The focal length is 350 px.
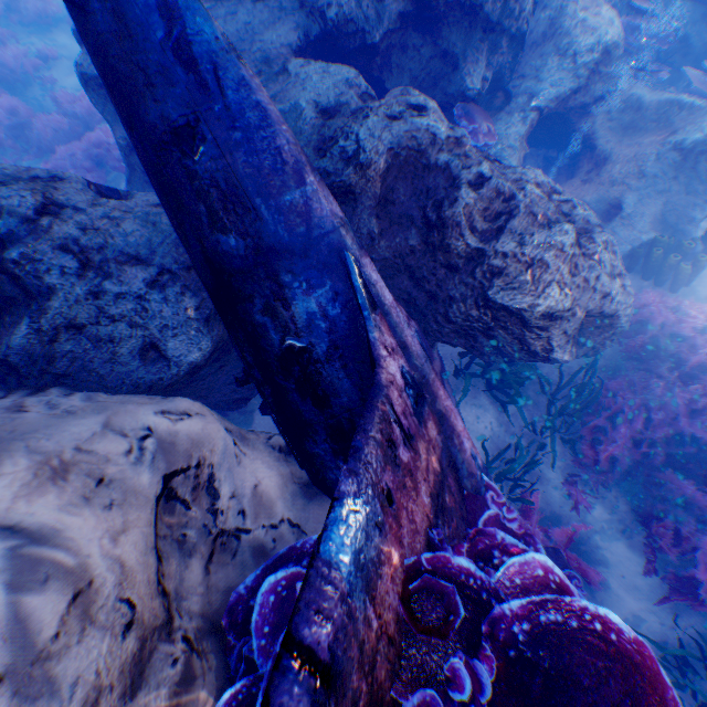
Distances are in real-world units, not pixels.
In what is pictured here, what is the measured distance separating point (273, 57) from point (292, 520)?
18.0ft

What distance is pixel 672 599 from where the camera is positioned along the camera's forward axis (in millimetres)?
4199

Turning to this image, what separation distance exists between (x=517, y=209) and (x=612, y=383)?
3.53 m

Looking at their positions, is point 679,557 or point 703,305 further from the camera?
point 703,305

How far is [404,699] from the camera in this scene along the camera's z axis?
142 cm

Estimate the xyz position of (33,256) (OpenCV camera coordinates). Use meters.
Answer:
(-2.59, -0.78, 2.86)

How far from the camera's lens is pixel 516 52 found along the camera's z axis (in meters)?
5.68

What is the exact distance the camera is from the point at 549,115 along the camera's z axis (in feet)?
20.7

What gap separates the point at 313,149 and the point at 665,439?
19.9ft

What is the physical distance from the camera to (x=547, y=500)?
512 centimetres

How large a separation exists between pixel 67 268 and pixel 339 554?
10.5 feet

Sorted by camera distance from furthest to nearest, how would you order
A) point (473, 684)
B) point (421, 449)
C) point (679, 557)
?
point (679, 557) → point (421, 449) → point (473, 684)

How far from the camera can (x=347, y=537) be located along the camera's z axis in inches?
59.6

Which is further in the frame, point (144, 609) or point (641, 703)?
point (144, 609)

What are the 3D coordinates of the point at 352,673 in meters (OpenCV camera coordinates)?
(0.00, 1.15, 1.27)

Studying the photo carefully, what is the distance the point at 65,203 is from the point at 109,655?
3560mm

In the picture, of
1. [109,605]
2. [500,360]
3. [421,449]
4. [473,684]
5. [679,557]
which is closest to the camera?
[473,684]

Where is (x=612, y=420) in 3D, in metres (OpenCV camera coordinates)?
(3.98, 1.03, 5.43)

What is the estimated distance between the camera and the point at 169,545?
7.36 ft

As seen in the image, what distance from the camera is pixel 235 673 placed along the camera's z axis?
82.3 inches

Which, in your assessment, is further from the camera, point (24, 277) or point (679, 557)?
point (679, 557)

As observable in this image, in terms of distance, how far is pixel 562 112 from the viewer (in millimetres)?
6340

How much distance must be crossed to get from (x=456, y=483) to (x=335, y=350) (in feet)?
4.94
